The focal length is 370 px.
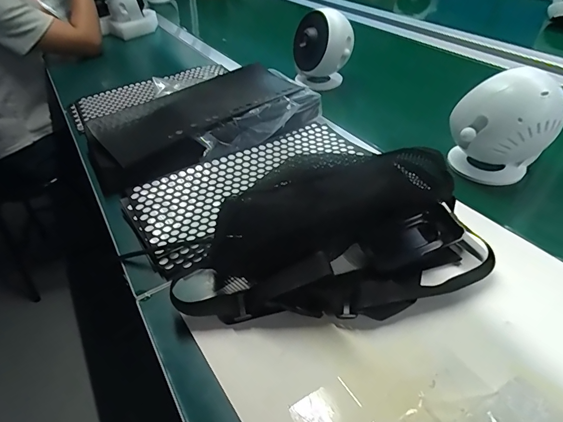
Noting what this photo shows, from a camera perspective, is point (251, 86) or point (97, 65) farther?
point (97, 65)

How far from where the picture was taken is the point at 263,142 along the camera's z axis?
21.74 inches

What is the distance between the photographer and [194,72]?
31.10 inches

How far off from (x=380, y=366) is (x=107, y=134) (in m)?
0.46

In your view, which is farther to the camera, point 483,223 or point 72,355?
point 72,355

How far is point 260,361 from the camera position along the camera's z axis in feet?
1.05

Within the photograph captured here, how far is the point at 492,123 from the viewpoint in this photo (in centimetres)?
44.7

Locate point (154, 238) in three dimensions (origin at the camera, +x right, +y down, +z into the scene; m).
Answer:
(-0.147, 0.032, 0.415)

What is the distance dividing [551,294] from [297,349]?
24.4 centimetres

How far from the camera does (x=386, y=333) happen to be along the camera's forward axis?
342 millimetres

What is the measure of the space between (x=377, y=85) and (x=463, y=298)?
503 mm

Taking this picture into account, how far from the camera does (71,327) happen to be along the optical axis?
4.169 feet

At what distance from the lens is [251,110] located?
558 mm

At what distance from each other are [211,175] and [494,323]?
0.36 m

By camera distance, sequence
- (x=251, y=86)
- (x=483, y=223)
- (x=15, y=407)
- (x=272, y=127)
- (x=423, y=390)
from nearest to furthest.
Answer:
(x=423, y=390) < (x=483, y=223) < (x=272, y=127) < (x=251, y=86) < (x=15, y=407)

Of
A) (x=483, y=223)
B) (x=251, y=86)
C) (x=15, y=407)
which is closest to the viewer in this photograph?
(x=483, y=223)

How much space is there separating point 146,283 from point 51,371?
121.9 cm

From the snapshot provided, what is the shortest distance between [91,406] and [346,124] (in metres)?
1.32

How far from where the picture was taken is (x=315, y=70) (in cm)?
69.2

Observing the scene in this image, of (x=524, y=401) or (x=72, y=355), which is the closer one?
(x=524, y=401)

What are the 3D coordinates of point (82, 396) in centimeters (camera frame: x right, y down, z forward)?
(-72.3, 67.5, 128.1)

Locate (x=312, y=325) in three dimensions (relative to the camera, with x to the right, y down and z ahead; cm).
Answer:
(2.8, 10.7, 34.7)

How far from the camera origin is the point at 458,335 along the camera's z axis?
0.34 m
